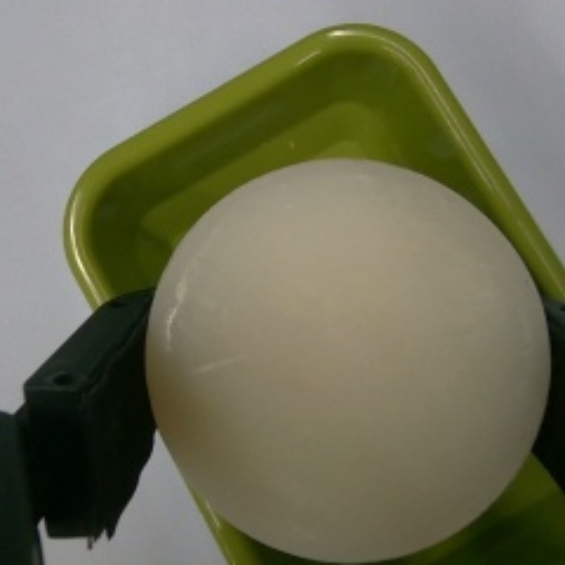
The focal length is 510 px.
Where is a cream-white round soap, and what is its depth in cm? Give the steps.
Location: (349, 335)
Opposite edges: (204, 217), (490, 503)
Apparent size = √((490 - 204)² + (503 - 217)²) = 404 px
Actual size ≈ 5.8 cm
Distance from the camera = focal length · actual size / apparent size = 510 · 5.8 / 404 = 7.3 cm
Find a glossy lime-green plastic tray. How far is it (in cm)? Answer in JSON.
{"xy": [349, 97], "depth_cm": 12.7}
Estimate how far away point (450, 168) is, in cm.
11.7
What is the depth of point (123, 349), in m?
0.074
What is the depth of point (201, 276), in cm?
7.4
